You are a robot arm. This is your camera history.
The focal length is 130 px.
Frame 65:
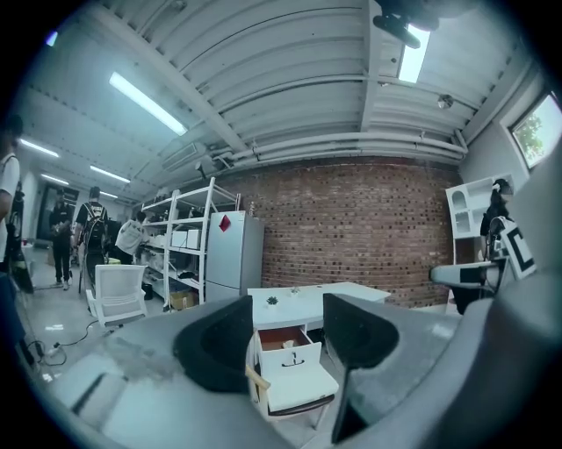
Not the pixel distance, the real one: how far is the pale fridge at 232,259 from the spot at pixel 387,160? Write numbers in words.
two hundred thirty-nine centimetres
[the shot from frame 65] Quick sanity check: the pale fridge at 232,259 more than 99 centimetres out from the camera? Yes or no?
yes
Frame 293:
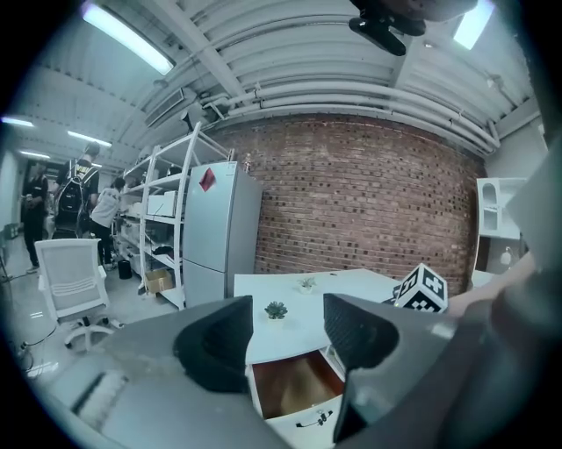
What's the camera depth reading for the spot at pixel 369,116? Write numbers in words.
one hundred ten centimetres
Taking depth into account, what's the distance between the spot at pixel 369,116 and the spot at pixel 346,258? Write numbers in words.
one hundred sixty-four centimetres
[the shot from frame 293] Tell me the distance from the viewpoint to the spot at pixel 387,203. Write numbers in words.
one hundred nine centimetres
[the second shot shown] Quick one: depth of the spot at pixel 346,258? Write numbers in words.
one hundred twenty-one centimetres
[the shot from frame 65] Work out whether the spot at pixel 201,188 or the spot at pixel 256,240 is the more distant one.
the spot at pixel 201,188
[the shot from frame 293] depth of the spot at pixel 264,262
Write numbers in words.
one hundred forty-three centimetres
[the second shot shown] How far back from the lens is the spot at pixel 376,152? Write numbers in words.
one hundred eleven centimetres
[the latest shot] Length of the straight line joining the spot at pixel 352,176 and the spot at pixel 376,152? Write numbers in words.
forty-one centimetres
